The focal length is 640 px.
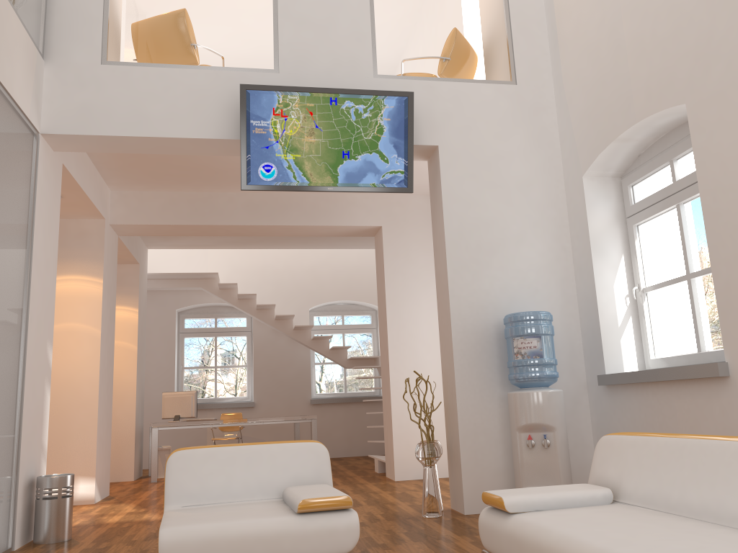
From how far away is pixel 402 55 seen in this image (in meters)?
5.58

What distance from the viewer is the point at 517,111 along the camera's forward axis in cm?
565

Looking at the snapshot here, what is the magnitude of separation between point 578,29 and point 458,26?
105 centimetres

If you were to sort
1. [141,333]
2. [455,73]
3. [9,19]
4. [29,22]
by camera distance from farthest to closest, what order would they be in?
[141,333] → [455,73] → [29,22] → [9,19]

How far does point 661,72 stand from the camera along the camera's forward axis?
167 inches

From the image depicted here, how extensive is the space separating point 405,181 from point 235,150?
57.1 inches

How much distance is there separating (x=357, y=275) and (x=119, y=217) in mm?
5202

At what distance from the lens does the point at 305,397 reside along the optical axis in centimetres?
1110

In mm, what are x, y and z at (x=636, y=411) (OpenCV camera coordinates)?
(1911, 964, 4562)

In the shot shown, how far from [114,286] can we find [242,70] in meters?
3.47

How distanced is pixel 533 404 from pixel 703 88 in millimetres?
2367

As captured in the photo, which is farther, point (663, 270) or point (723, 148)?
point (663, 270)

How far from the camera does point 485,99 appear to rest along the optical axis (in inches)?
221

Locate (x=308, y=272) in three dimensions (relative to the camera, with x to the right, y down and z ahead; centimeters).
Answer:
(-109, -7, 1156)

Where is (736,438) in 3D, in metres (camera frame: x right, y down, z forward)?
(1.37, 0.61, 2.39)

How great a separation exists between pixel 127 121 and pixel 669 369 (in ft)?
14.2

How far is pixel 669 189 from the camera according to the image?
469 centimetres

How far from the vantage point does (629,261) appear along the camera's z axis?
5196 millimetres

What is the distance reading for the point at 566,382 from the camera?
17.1ft

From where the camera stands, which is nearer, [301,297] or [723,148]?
[723,148]

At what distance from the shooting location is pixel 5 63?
4.19 metres

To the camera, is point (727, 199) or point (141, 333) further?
point (141, 333)

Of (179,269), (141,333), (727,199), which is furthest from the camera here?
(179,269)
